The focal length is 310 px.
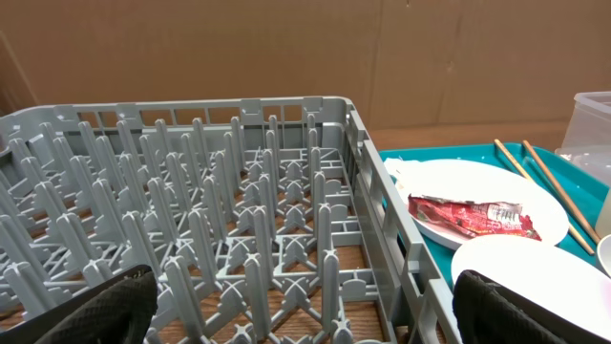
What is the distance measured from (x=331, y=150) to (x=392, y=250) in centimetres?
27.4

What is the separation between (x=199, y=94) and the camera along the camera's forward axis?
0.58 meters

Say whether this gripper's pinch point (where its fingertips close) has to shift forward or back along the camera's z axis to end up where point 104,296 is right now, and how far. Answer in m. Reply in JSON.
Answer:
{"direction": "back", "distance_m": 0.023}

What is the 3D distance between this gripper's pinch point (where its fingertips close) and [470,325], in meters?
0.05

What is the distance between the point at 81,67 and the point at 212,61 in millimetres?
242

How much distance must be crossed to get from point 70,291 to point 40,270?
50mm

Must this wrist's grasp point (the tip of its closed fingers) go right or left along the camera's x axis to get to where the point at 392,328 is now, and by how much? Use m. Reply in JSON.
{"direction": "right", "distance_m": 0.067}

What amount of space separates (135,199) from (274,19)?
35.7cm

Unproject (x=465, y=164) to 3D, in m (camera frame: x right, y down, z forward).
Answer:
(0.229, -0.012, 0.445)

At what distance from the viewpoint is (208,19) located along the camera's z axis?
1.688ft

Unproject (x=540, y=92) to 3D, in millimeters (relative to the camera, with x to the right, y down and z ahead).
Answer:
(469, -161, 614)

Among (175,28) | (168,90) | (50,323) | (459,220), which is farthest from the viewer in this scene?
(168,90)

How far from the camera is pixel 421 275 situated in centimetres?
19.3

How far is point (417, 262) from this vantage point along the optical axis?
0.20 metres

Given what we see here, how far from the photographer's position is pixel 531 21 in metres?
0.54

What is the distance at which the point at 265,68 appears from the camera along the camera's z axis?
0.56 meters

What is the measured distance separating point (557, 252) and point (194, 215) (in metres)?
0.30

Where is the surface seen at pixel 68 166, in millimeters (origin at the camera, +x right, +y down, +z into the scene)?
(-340, -9, 438)

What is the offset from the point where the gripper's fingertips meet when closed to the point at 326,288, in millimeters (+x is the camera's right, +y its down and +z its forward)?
(16, 50, 131)

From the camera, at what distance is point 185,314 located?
22.8 centimetres

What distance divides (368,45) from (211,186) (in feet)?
1.31

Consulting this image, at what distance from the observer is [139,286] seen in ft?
0.28

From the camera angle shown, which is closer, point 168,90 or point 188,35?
point 188,35

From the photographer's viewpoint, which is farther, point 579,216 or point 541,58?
point 541,58

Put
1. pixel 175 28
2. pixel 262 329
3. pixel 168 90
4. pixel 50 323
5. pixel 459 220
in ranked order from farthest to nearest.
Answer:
pixel 168 90 → pixel 175 28 → pixel 459 220 → pixel 262 329 → pixel 50 323

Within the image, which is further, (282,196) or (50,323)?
(282,196)

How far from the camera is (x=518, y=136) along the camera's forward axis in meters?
0.59
